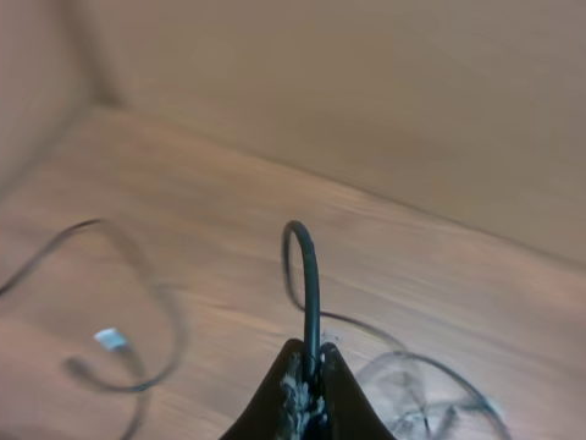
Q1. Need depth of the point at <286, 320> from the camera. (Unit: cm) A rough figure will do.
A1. 53cm

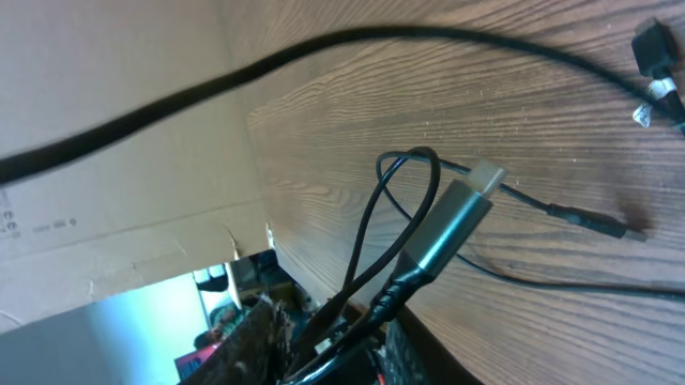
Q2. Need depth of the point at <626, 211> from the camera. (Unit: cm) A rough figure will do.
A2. 19cm

